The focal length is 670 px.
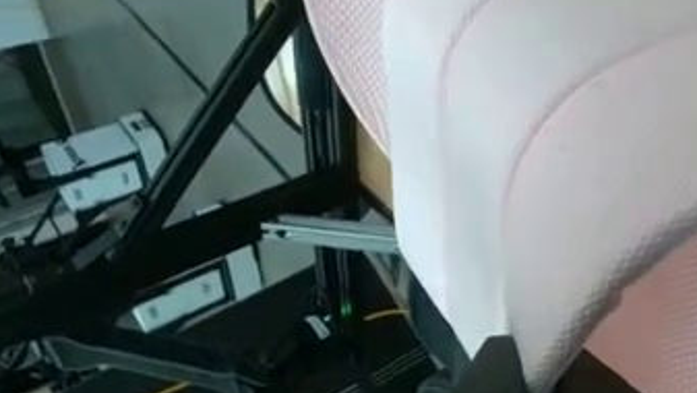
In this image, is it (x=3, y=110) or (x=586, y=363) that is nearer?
(x=586, y=363)

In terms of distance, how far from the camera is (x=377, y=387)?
2746 mm

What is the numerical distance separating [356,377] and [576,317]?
9.126 feet

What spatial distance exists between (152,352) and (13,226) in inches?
208.10

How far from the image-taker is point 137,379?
8.998 feet

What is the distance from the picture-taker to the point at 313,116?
67.9cm

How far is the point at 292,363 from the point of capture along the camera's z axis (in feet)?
2.65

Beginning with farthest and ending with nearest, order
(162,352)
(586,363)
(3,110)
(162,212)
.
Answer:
1. (3,110)
2. (162,352)
3. (162,212)
4. (586,363)

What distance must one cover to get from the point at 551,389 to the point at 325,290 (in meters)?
0.78

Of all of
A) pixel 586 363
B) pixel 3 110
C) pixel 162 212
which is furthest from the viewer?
pixel 3 110

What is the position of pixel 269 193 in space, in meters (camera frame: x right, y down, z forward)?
(-0.072, -0.002, 0.663)

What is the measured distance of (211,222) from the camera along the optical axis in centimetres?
63.1

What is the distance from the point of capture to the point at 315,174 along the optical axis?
2.252ft

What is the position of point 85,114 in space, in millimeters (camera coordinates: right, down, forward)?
(-2307, -712, 6542)

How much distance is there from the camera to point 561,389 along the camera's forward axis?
0.08m

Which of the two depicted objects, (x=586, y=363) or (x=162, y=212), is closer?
(x=586, y=363)

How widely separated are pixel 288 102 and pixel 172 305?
3145 mm

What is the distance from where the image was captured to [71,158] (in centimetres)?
564.2

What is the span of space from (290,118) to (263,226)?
0.553 feet

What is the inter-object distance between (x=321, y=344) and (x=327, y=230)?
0.24 m

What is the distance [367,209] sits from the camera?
71.5 cm

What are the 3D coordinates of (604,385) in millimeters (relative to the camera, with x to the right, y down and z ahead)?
(32, 24, 79)

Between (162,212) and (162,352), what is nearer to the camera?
(162,212)
